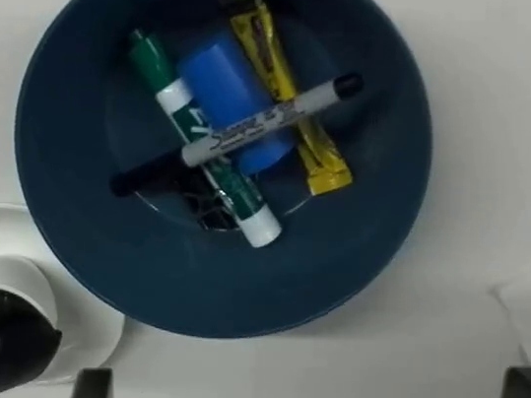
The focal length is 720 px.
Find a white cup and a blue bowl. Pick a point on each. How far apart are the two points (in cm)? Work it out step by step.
White cup: at (6, 273), depth ≈ 36.6 cm
Blue bowl: at (185, 278), depth ≈ 37.4 cm
Difference across the image ≈ 9.1 cm
Depth difference = 37.4 - 36.6 = 0.8 cm
Straight-line distance = √(difference across the image² + depth difference²) = √(9.1² + 0.8²) = 9.1 cm
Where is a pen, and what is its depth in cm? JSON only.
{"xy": [216, 145], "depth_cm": 32.5}
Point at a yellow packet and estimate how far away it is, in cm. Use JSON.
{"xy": [242, 2], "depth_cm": 31.8}
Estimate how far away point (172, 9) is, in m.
0.33
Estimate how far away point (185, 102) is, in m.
0.33
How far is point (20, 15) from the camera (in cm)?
34.9
